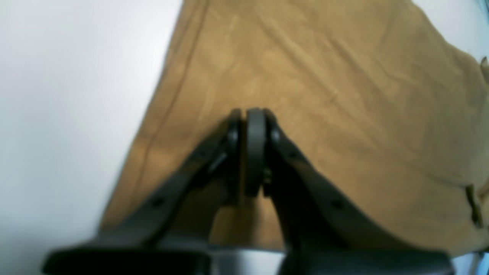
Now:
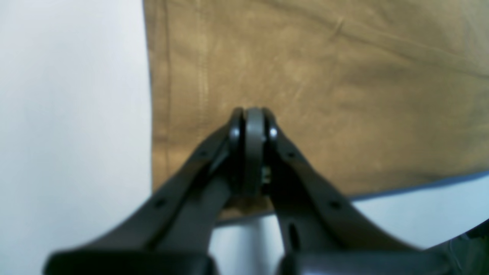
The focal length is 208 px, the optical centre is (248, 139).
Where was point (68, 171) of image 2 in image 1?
out of view
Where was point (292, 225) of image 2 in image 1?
on the gripper
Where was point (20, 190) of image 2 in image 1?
out of view
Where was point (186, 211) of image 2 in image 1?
on the gripper
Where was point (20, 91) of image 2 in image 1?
out of view
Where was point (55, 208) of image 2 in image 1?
out of view
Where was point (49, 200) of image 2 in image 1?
out of view
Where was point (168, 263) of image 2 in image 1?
on the gripper
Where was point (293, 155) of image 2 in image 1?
on the gripper
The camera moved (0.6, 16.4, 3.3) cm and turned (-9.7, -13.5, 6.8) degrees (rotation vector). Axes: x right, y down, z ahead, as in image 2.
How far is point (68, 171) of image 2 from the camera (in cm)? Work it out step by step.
In image 1: out of view, so can't triangulate
Depth ~ 10.5 cm
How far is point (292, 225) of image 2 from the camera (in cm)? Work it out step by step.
In image 1: it moves with the camera, so can't triangulate
Depth ~ 7.9 cm
